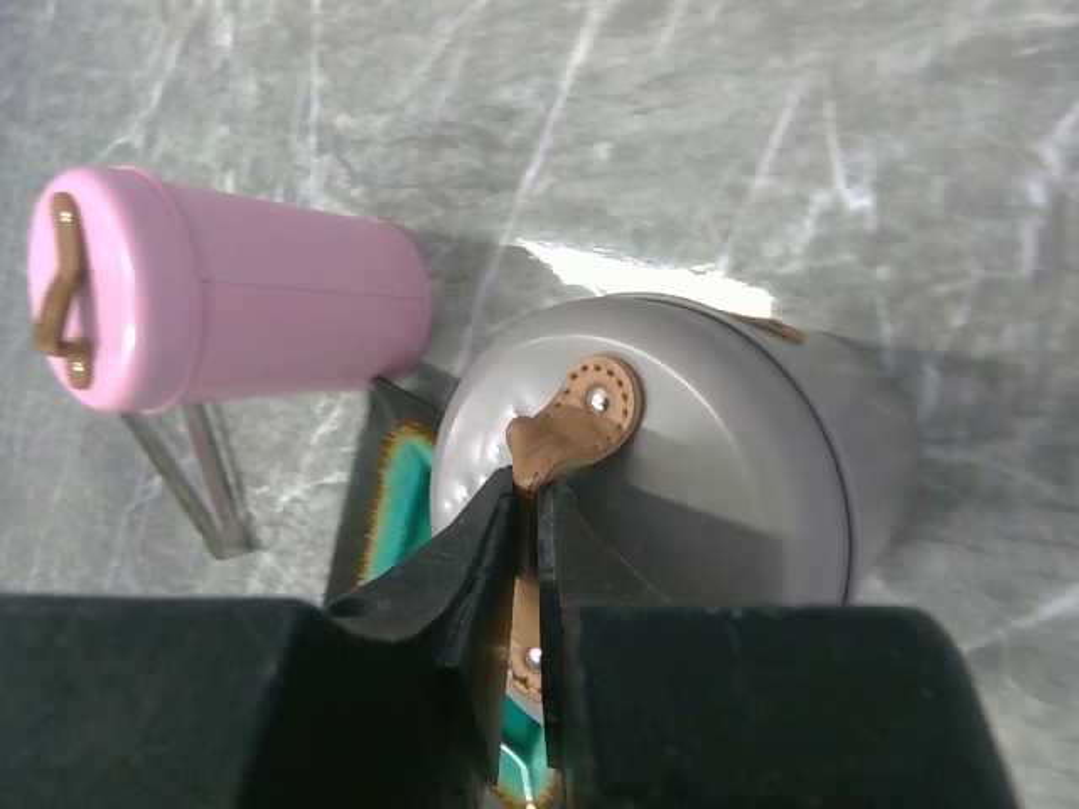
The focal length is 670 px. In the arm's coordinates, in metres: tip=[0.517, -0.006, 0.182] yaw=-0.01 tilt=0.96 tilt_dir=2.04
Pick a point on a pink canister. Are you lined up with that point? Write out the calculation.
Pink canister: at (177, 294)
Going straight down, the gripper lands at: (757, 425)
Error right in the picture: about -0.188 m
Error up in the picture: about 0.054 m
Picture right, in the arm's axes = (cos(yaw), sin(yaw)) = (cos(-0.01), sin(-0.01)) = (1.000, -0.010)
Picture up, in the arm's axes = (-sin(yaw), cos(yaw)) = (0.010, 1.000)
Move = error right * picture right + error up * picture up = -0.188 * (1.000, -0.010) + 0.054 * (0.010, 1.000) = (-0.187, 0.056) m
Target = tip + move = (0.517, -0.006) + (-0.187, 0.056) = (0.330, 0.050) m
Distance to move = sqrt((-0.187)^2 + 0.056^2) = 0.195 m
Lined up (within 0.02 m)? 0.195 >= 0.02, so no
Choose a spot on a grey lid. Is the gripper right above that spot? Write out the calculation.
Grey lid: at (720, 501)
Going straight down, the gripper lands at: (757, 425)
Error right in the picture: about 0.040 m (measured in the arm's xy plane; from this camera angle, the point appears left of the landing spot)
Error up in the picture: about -0.001 m
Picture right, in the arm's axes = (cos(yaw), sin(yaw)) = (cos(-0.01), sin(-0.01)) = (1.000, -0.010)
Picture up, in the arm's axes = (-sin(yaw), cos(yaw)) = (0.010, 1.000)
Move = error right * picture right + error up * picture up = 0.040 * (1.000, -0.010) + (-0.001) * (0.010, 1.000) = (0.040, -0.001) m
Target = tip + move = (0.517, -0.006) + (0.040, -0.001) = (0.557, -0.007) m
Distance to move = sqrt(0.040^2 + (-0.001)^2) = 0.040 m
Lined up (within 0.02 m)? 0.040 >= 0.02, so no
